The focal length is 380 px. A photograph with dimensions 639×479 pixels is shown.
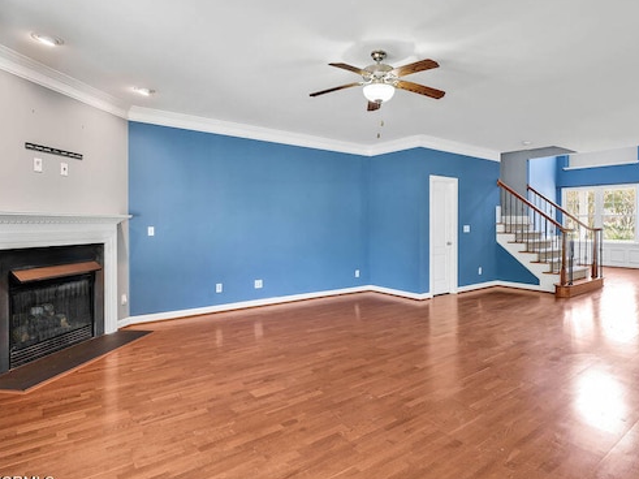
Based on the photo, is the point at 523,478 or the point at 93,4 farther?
the point at 93,4

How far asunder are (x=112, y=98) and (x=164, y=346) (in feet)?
9.45

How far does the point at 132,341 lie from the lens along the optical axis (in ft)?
14.2

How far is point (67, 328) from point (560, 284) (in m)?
7.27

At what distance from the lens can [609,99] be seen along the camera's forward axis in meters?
4.12

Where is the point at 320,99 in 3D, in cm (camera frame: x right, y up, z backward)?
(3, 164, -442)

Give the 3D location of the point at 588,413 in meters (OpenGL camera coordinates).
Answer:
(1.85, -1.19, -2.48)

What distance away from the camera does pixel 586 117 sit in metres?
4.89

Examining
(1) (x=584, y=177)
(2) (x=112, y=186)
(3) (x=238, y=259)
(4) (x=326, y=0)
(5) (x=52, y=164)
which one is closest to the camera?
(4) (x=326, y=0)

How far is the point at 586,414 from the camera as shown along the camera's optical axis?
246 centimetres

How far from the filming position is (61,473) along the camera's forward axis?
7.00 feet

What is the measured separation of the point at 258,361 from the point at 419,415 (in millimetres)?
1687

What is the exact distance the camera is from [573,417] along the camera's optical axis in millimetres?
2436

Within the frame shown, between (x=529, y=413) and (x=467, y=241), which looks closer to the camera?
(x=529, y=413)

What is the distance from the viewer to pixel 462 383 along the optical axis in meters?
3.03

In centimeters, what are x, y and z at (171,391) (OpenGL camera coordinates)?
(-114, -117, -309)

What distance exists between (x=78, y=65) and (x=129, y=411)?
10.1 feet

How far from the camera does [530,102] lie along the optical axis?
4.32 m

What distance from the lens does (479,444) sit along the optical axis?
219cm

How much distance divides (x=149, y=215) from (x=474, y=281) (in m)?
5.65

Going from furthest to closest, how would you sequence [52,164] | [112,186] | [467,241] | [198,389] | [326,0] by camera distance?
[467,241], [112,186], [52,164], [198,389], [326,0]

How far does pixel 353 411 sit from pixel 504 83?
3467mm

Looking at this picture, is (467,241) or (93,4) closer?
(93,4)
